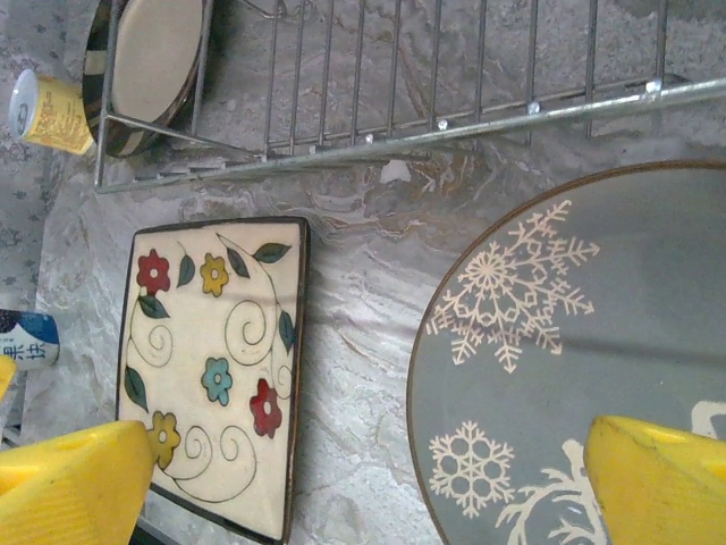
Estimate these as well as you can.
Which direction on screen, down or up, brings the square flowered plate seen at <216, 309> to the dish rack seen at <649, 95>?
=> up
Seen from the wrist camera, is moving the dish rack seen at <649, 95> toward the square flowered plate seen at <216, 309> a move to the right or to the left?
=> left
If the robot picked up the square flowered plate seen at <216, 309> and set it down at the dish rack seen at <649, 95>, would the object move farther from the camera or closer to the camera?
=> closer
